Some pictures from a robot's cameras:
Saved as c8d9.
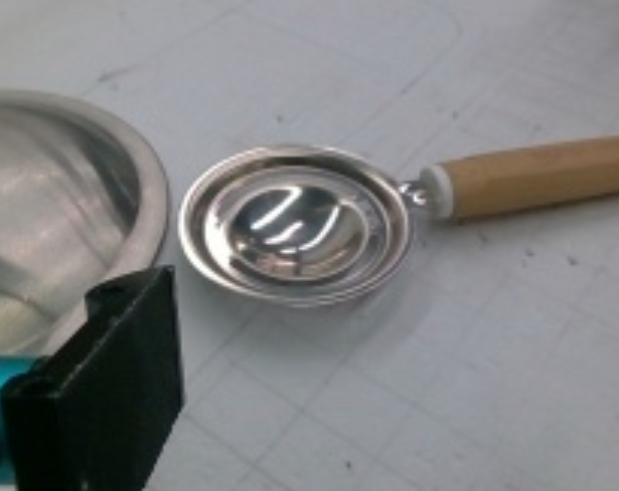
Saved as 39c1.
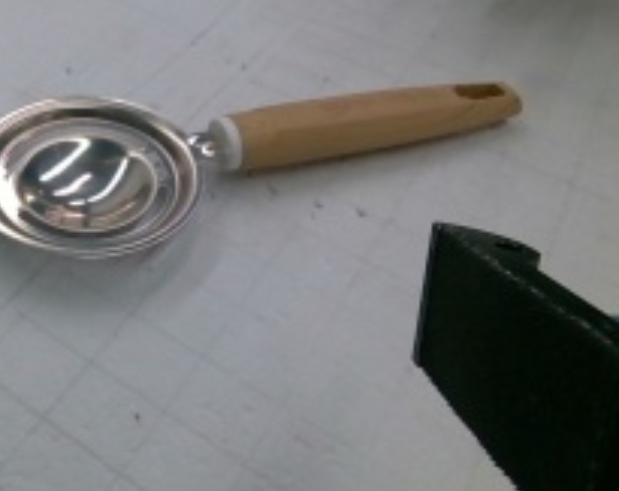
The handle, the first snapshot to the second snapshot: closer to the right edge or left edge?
left edge
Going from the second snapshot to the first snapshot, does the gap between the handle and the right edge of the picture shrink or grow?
shrink
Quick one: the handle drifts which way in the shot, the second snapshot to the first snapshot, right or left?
right
